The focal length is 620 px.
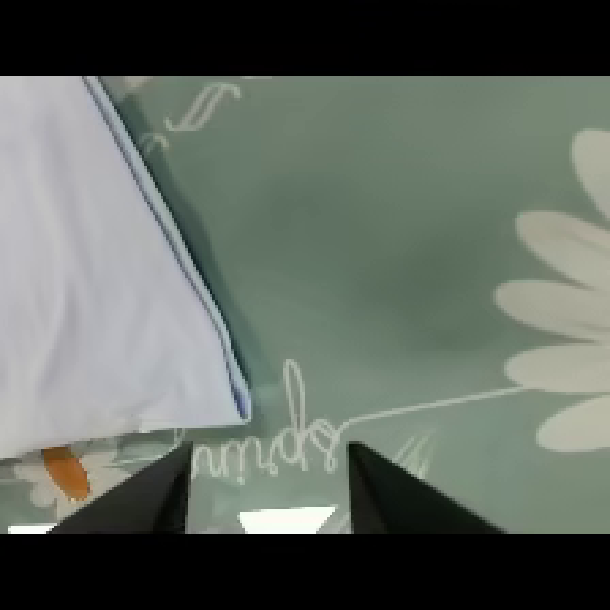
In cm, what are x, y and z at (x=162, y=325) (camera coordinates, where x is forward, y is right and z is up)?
(26.3, -4.3, 0.6)

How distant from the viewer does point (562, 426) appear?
0.183m

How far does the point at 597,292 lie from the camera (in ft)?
0.536

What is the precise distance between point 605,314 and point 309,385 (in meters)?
0.102

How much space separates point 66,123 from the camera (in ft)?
0.817

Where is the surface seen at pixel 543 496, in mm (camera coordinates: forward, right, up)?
(195, 87, -49)

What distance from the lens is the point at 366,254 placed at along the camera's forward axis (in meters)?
0.198

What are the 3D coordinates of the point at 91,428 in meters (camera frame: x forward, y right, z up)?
(0.324, -0.090, -0.047)

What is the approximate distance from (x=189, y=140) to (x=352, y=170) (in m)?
0.063

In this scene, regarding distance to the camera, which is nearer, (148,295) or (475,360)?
(475,360)

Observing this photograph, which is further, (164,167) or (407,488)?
(164,167)

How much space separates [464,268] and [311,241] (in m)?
0.051

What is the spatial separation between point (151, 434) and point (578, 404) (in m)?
0.192

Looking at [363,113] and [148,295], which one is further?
[148,295]

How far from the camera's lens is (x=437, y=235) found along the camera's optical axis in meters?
0.183

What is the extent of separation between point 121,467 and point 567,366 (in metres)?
0.227

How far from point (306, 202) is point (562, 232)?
78mm

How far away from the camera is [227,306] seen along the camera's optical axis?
0.239 metres

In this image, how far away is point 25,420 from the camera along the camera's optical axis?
35.6cm

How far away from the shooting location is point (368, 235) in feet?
0.639

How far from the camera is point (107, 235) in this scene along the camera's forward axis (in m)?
0.261
